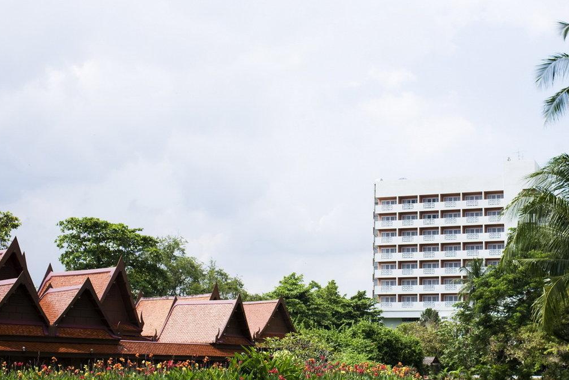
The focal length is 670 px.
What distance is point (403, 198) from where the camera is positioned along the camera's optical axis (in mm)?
75360

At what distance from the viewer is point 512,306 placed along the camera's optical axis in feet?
130

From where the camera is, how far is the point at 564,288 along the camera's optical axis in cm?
1692

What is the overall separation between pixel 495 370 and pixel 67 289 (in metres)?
28.4

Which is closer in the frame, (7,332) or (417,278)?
(7,332)

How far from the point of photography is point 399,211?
75.0 m

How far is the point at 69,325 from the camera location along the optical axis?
66.6 feet

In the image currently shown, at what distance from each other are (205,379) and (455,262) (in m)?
62.7

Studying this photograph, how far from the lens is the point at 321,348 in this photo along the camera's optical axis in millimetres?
23931

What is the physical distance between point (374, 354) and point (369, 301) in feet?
33.5

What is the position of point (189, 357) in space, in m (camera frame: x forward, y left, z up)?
(22.97, 3.20, -5.69)

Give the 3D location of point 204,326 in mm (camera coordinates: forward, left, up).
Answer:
(26703, 3121, -5406)

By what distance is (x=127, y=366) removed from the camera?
20.1m

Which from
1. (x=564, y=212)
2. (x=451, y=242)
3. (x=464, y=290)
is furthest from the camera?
(x=451, y=242)

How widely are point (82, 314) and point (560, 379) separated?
2906 centimetres

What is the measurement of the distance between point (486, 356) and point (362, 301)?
9127 millimetres

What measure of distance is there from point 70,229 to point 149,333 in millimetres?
13605

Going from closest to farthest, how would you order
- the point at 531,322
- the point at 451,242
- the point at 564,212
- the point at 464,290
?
the point at 564,212 < the point at 531,322 < the point at 464,290 < the point at 451,242

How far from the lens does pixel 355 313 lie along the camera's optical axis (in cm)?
3969

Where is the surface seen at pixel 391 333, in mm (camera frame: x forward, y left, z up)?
(35258, -5698, -7703)

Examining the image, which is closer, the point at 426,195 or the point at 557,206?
the point at 557,206

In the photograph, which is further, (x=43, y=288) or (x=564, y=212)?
(x=43, y=288)

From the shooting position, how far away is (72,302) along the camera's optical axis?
2021cm
